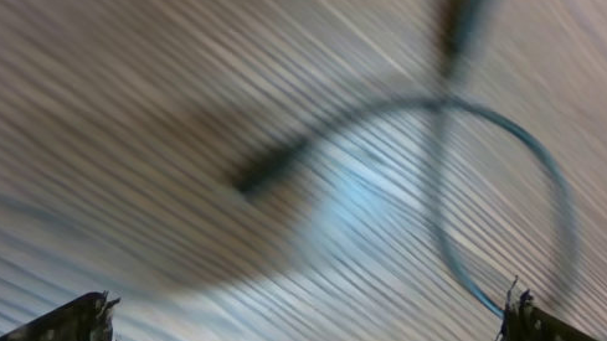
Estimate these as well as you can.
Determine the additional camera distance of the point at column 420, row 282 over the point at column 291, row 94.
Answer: Approx. 2.5 centimetres.
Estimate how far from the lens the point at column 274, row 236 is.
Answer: Approx. 17.0 centimetres.
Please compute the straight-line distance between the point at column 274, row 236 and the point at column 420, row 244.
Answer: Approx. 6.8 centimetres.
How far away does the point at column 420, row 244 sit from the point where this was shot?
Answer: Approx. 18.5 centimetres.
